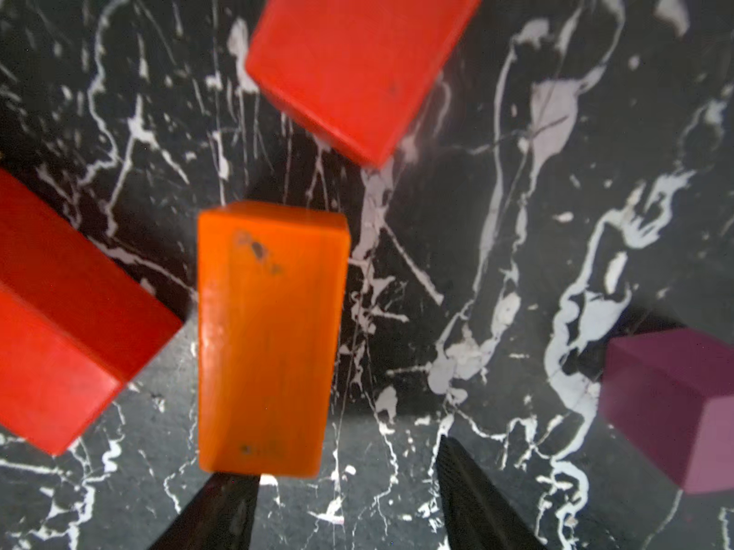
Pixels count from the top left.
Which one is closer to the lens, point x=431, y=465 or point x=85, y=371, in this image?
point x=85, y=371

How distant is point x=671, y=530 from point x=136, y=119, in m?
0.245

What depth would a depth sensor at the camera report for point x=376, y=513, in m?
0.122

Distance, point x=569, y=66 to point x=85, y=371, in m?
0.136

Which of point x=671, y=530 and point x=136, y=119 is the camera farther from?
point x=671, y=530

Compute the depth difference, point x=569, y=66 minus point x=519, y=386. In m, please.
-0.027

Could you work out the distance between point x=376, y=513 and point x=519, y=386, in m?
0.073

